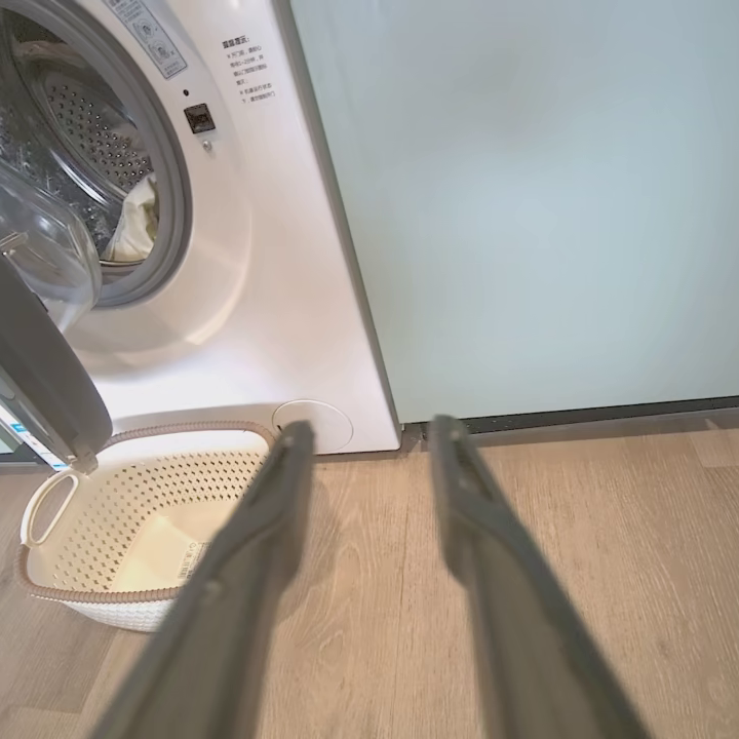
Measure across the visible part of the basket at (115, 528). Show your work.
Physical span ≈ 23.9 cm
Edge pixels: (66, 605), (183, 425)
Span in pixels = √((183 − 66)² + (605 − 425)²) = 215 px
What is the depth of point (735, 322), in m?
0.502
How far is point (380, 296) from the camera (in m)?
0.523
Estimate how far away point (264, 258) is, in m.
0.503
